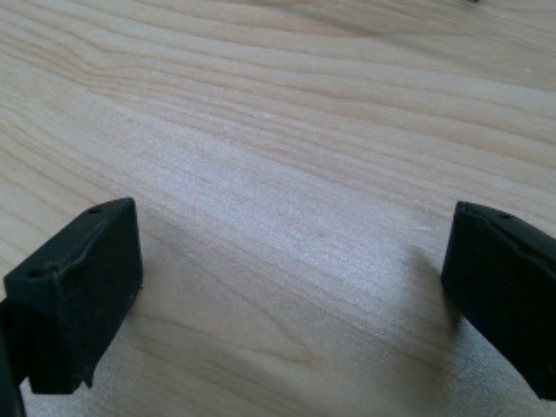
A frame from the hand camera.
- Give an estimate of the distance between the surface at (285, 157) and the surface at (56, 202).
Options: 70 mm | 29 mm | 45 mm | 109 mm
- 70 mm
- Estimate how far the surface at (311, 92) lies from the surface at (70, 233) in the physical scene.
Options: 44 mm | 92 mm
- 92 mm
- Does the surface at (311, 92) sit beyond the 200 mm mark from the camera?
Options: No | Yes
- No
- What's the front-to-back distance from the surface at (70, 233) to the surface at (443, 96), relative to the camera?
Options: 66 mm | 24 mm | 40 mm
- 66 mm
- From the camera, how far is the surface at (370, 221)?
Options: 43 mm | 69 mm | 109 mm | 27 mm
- 109 mm
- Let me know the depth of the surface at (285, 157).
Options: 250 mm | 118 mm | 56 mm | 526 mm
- 118 mm
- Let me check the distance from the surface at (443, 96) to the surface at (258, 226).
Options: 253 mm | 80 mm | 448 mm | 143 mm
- 80 mm
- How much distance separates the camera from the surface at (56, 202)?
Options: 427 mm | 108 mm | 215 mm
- 108 mm
